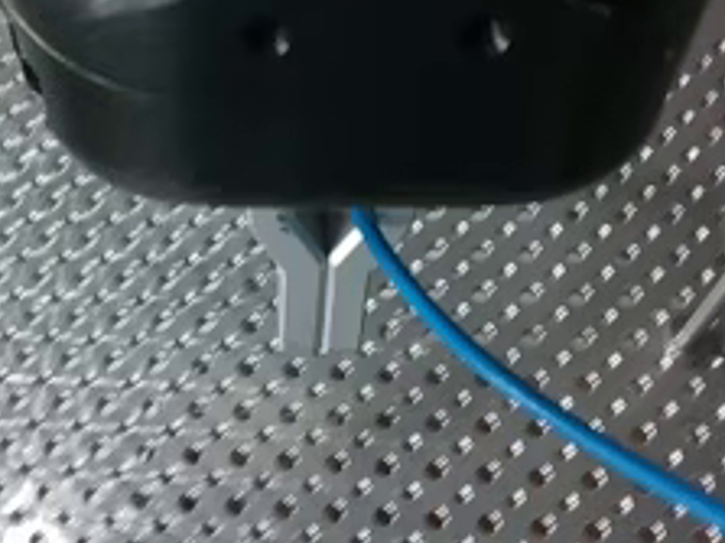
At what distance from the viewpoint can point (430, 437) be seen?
0.410m

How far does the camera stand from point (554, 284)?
439 mm

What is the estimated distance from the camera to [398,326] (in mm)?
431

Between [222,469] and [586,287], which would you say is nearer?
[222,469]

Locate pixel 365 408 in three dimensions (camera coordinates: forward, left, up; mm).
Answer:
(416, -1, -57)

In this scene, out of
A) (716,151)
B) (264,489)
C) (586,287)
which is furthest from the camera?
(716,151)

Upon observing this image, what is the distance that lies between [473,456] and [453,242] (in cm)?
9.7

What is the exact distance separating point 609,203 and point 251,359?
173 millimetres

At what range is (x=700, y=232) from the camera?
17.67 inches

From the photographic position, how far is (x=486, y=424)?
0.415 m

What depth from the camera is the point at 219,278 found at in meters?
0.443

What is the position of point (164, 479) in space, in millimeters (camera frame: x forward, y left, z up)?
(403, 82, -87)

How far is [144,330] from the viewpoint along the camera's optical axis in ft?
1.416

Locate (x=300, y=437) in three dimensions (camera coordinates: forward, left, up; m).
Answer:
(0.411, 0.026, -0.069)

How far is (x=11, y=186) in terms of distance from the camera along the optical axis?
46.4 centimetres

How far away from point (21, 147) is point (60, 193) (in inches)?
1.35

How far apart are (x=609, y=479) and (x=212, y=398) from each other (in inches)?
6.42

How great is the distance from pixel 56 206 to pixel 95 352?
0.261 ft

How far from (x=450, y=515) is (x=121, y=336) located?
0.525 ft

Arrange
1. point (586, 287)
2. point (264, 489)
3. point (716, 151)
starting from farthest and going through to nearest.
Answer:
point (716, 151)
point (586, 287)
point (264, 489)

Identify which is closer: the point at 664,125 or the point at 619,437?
the point at 619,437

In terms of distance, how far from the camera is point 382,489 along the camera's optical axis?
0.401 m

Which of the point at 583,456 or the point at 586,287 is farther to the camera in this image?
the point at 586,287
